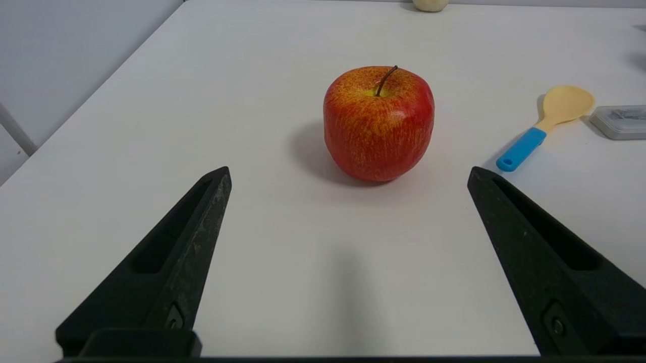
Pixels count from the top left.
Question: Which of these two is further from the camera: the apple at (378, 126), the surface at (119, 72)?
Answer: The surface at (119, 72)

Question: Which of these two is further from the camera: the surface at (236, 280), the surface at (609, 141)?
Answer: The surface at (609, 141)

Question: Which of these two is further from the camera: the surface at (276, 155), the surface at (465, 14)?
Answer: The surface at (465, 14)

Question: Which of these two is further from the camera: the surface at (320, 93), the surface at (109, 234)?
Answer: The surface at (320, 93)

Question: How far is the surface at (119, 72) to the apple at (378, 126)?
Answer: 33.1 cm

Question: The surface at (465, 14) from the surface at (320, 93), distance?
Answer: 34.3 cm

